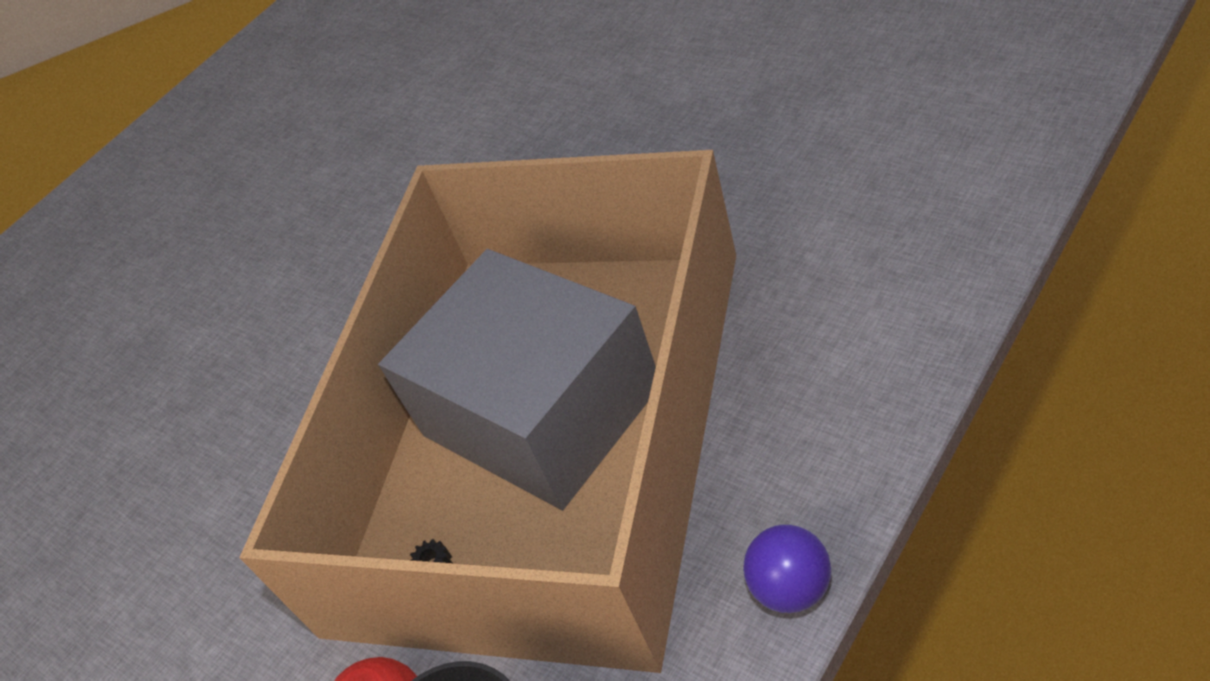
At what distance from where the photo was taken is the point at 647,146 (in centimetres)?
107.8

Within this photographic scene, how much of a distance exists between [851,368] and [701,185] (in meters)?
0.182

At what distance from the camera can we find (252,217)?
1163mm

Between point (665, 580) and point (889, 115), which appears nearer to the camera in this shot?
point (665, 580)

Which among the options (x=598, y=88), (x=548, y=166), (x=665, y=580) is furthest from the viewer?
(x=598, y=88)

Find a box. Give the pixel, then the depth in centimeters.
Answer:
[525,374], 78.7 centimeters

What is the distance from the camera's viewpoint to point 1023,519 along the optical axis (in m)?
1.644

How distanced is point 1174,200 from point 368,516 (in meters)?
1.683

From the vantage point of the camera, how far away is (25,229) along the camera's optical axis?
1256 mm

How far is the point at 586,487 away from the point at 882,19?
23.72 inches

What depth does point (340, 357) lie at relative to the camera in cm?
81.9

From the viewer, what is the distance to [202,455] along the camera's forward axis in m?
0.954

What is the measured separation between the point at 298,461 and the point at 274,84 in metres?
0.711

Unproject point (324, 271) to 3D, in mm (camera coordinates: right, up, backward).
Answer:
(-275, 67, -1075)

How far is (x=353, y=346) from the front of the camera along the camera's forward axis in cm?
83.5

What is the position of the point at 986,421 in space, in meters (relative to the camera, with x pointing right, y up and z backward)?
(0.615, -0.130, -1.769)

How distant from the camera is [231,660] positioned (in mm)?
811
